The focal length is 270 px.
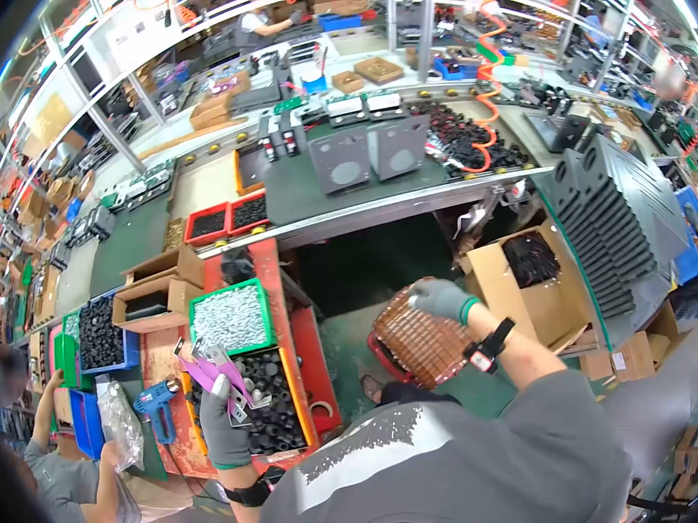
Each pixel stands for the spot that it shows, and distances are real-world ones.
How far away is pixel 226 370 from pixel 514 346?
421 millimetres

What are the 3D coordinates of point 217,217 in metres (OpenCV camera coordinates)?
(-0.487, -0.161, 0.896)

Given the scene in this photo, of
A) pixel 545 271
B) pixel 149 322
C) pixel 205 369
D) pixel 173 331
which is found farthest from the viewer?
pixel 545 271

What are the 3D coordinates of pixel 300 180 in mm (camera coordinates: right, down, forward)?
(-161, -261, 835)

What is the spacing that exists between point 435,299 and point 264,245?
0.533 m

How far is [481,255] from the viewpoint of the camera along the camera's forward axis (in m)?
0.865

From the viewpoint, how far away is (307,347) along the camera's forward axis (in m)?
1.029

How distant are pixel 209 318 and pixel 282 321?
19.6 centimetres

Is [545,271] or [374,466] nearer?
[374,466]

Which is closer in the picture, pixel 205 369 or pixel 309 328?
pixel 205 369

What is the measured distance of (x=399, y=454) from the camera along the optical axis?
0.663ft

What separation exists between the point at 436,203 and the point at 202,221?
0.840m

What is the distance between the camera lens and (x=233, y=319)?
0.608 meters

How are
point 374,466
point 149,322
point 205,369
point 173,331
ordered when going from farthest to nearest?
1. point 173,331
2. point 149,322
3. point 205,369
4. point 374,466

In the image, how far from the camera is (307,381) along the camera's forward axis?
96.7 centimetres

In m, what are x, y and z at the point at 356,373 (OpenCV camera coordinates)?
(0.033, 0.562, 1.262)

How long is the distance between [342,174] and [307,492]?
721mm

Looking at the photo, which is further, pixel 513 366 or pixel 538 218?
pixel 538 218

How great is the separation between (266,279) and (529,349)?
0.649 meters

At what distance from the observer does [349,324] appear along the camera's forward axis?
4.403 feet

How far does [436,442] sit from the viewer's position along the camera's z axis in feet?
0.651

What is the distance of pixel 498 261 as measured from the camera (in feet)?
2.766

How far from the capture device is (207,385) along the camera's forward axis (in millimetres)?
309
